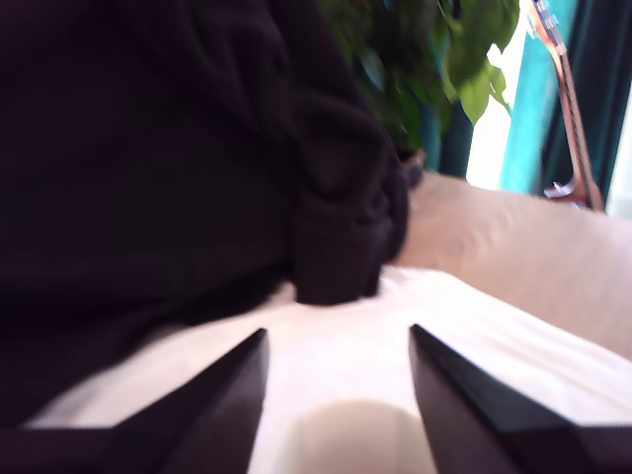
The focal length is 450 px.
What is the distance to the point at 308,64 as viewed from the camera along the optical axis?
0.295 metres

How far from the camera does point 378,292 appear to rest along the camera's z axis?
38.3 centimetres

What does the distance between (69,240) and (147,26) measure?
129 millimetres

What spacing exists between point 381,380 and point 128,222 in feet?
0.633

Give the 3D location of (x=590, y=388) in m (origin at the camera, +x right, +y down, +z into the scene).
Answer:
(0.166, 0.094, 0.275)

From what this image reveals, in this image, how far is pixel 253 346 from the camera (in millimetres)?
117

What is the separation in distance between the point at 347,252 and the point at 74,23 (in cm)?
22.1

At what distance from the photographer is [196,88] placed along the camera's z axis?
0.881 ft

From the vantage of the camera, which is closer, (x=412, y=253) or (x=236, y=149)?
(x=236, y=149)

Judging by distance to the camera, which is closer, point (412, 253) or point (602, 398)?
point (602, 398)

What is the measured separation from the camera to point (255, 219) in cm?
32.8

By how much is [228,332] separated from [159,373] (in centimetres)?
5.6

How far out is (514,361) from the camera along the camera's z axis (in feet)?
0.985

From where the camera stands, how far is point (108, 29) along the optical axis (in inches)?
9.40

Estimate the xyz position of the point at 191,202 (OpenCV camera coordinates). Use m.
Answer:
(-0.085, -0.021, 0.296)

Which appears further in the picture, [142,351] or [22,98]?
[142,351]

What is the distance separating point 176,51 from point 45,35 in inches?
2.48

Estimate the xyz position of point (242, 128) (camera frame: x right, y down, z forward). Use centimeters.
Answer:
(-5.2, -7.2, 30.1)

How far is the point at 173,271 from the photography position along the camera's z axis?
307 millimetres

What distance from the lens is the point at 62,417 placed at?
0.977ft

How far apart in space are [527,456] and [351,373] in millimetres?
249
